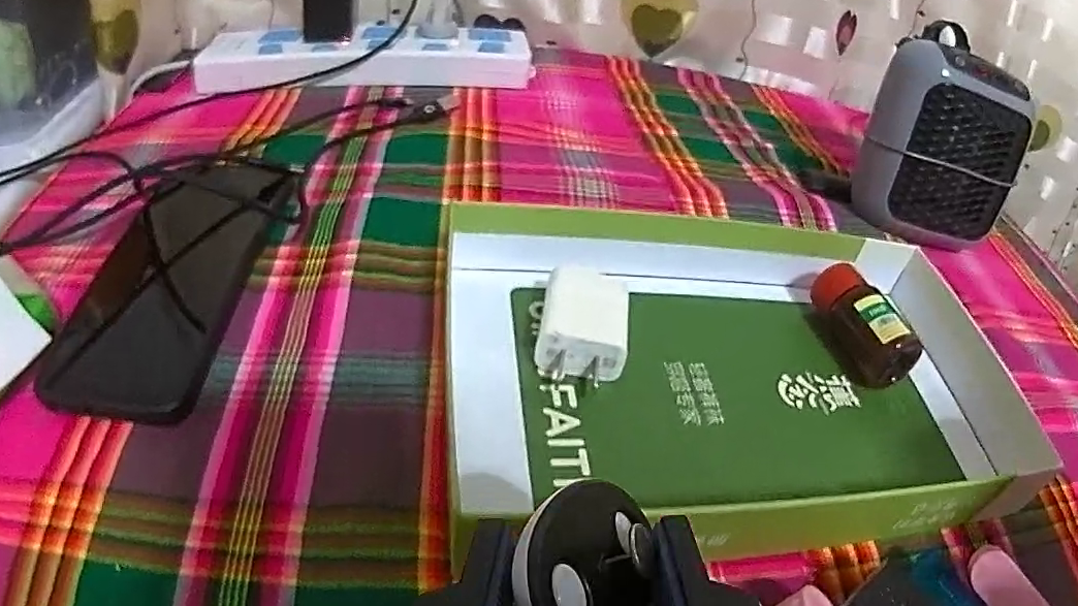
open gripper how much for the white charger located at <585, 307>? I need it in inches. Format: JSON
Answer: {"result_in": 1.3}
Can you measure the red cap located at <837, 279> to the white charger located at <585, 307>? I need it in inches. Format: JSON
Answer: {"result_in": 4.8}
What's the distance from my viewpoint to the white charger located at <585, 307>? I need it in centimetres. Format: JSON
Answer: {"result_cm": 23.7}
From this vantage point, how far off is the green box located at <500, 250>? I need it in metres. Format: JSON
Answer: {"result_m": 0.266}
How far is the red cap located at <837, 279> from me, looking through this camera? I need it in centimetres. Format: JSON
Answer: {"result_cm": 27.0}
